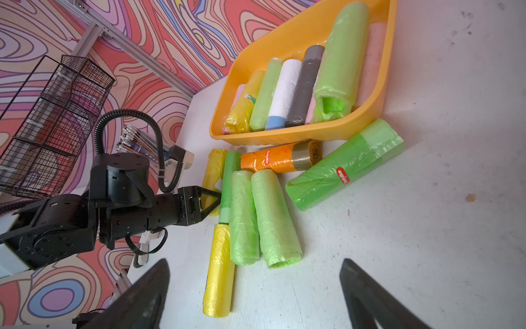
depth at the orange roll @ [273, 161]: 31.8cm.
greater camera distance (the labelled green roll @ [344, 165], the long yellow roll @ [219, 271]): The long yellow roll.
the fatter green roll @ [243, 217] z distance from camera: 30.7cm.
required jaw opening for the labelled green roll @ [344, 165]: 4.4cm.
